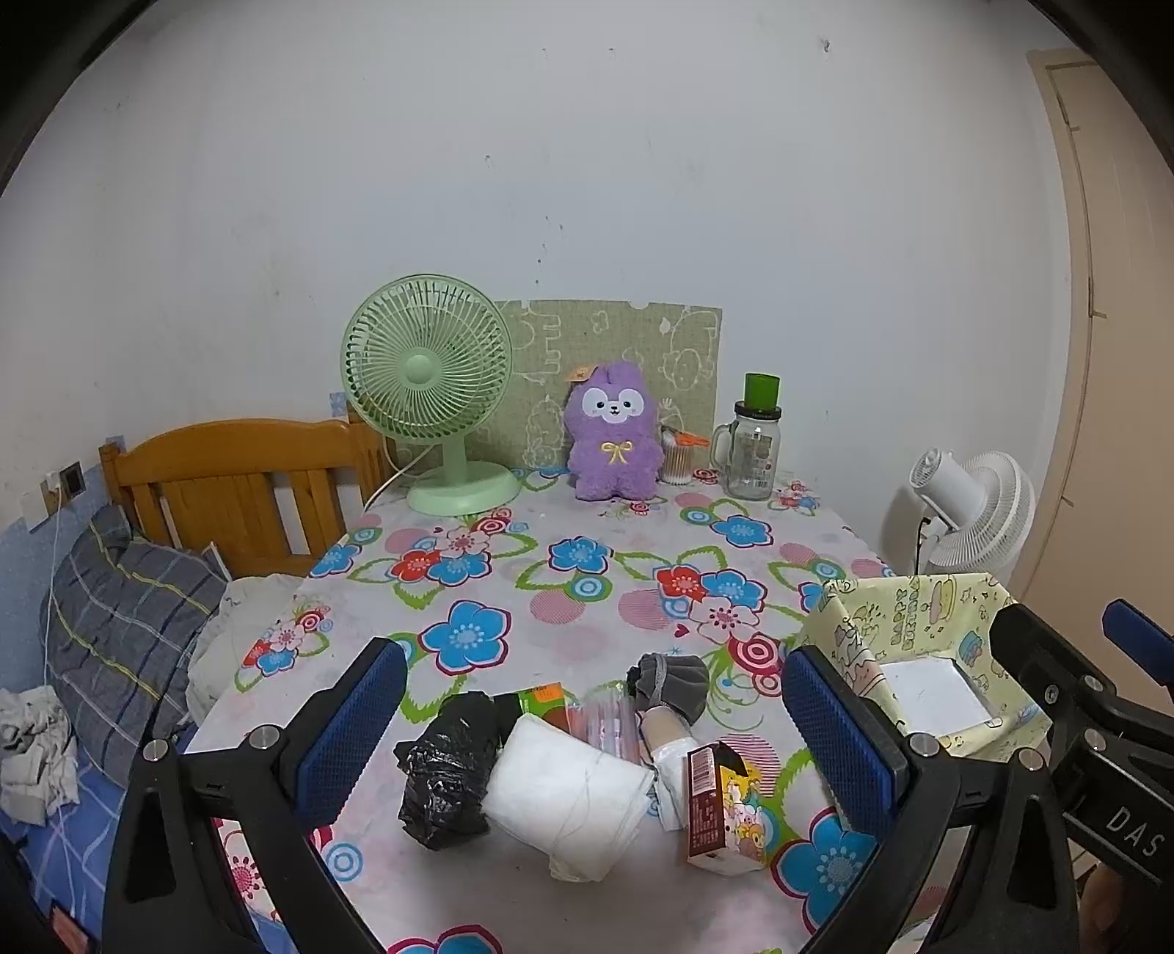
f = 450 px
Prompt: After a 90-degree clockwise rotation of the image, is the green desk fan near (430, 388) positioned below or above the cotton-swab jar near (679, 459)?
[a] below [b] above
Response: b

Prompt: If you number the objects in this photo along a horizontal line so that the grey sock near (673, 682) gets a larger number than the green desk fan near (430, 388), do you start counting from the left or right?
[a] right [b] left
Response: b

